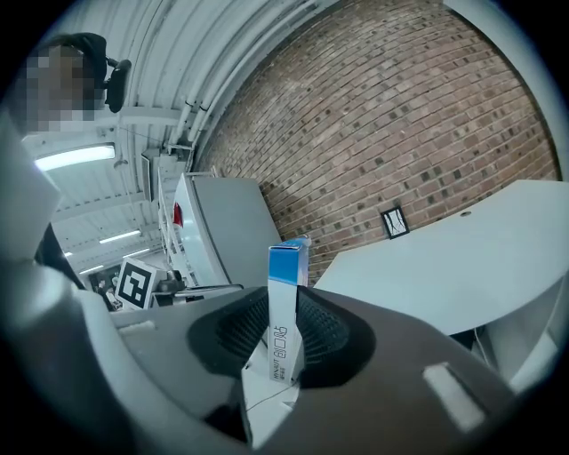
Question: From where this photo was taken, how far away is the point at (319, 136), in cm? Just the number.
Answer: 73.6

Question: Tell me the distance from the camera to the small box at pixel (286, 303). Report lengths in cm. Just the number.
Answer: 10.0

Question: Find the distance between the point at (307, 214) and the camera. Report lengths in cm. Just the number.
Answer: 92.0

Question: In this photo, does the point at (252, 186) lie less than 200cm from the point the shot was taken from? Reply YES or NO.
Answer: YES

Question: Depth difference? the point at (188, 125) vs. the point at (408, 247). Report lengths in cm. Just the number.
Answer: 79.3

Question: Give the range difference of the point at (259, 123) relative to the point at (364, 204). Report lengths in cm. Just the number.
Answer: 29.5

